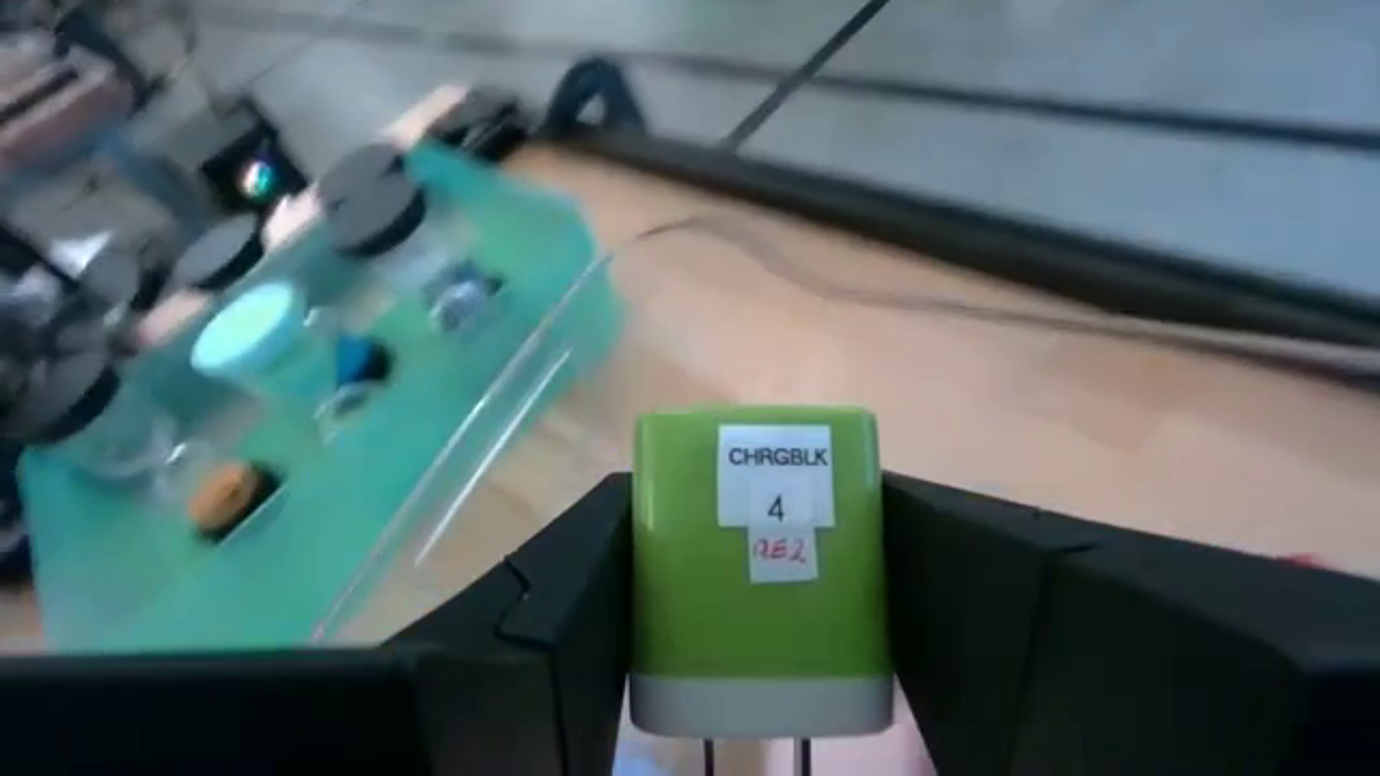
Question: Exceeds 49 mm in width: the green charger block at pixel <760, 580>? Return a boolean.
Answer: False

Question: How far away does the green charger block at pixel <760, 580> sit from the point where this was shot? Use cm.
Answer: 8.3 cm

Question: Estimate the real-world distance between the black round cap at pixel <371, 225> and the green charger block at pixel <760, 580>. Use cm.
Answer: 25.8 cm

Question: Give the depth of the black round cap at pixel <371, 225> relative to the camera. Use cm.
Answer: 28.4 cm

